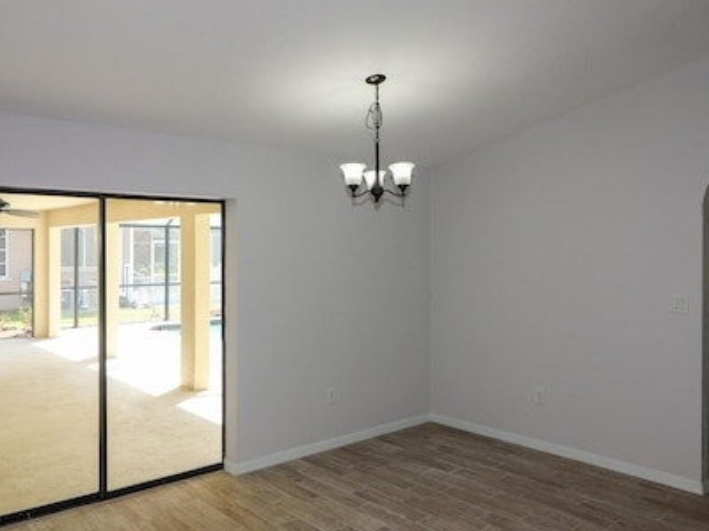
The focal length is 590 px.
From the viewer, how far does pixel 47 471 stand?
4.27m

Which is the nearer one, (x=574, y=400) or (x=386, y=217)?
(x=574, y=400)

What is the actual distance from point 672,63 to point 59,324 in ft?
15.3

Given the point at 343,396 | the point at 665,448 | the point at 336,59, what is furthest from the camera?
the point at 343,396

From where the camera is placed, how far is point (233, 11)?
283cm

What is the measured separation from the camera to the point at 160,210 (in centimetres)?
447

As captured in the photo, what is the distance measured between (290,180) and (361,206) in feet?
2.63

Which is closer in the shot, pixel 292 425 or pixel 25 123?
pixel 25 123

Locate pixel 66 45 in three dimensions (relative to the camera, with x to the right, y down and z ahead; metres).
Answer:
(-1.40, -1.07, 2.96)

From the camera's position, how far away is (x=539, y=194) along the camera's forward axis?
16.8ft

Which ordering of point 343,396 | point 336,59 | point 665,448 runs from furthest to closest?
point 343,396 > point 665,448 > point 336,59

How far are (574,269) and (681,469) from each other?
171 centimetres

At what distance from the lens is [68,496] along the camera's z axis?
13.2ft

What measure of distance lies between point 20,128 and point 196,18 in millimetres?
1562

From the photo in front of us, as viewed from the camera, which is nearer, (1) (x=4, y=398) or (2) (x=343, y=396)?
(1) (x=4, y=398)

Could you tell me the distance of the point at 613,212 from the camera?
462 centimetres

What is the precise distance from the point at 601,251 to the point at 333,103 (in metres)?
2.42

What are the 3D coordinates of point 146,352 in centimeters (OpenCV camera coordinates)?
(-158, 67, 448)

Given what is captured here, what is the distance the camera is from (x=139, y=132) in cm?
417

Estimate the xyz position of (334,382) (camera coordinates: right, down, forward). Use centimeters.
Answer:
(-17, 106, 525)

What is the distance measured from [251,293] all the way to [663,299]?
3.15m

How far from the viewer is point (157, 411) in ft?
15.5

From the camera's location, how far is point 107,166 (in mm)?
4025
